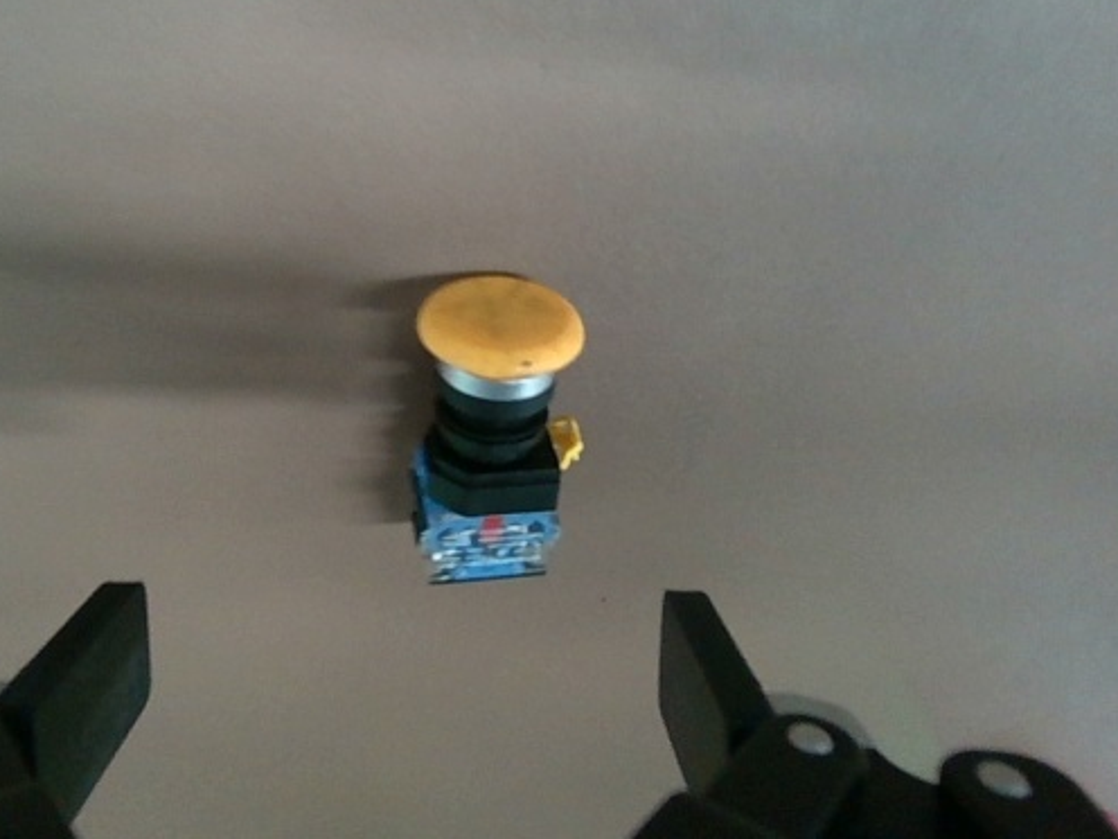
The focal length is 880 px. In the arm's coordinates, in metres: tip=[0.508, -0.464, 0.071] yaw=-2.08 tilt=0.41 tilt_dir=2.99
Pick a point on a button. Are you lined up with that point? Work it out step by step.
Button: pixel (492, 434)
Going straight down, the gripper lands at: (375, 407)
Gap right in the image ≈ 0.026 m
Gap up in the image ≈ 0.008 m (measured parallel to the ground, though from here the point appears below the landing spot)
Image right, in the arm's axes = (cos(yaw), sin(yaw)) = (cos(-2.08), sin(-2.08)) = (-0.487, -0.873)
Image up, in the arm's axes = (-sin(yaw), cos(yaw)) = (0.873, -0.487)
Move = gap right × image right + gap up × image up = 0.026 × (-0.487, -0.873) + 0.008 × (0.873, -0.487) = (-0.006, -0.027) m
Target = tip + move = (0.508, -0.464) + (-0.006, -0.027) = (0.502, -0.491) m
Distance to move = √((-0.006)² + (-0.027)²) = 0.028 m
Lined up (within 0.02 m)? 0.028 ≥ 0.02, so no
